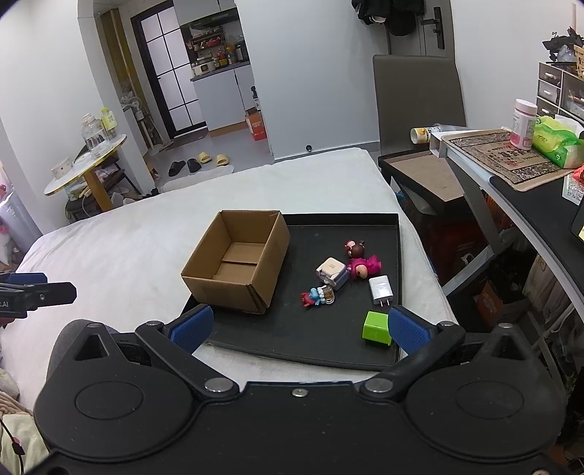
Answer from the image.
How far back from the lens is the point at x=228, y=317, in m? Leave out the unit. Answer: 0.516
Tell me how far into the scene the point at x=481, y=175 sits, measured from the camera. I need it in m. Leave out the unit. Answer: 0.340
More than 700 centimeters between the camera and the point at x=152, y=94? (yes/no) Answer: No
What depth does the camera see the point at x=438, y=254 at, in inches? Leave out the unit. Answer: 32.3
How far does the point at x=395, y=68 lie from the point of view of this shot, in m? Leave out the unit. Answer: 0.840
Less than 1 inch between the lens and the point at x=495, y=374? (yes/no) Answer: No
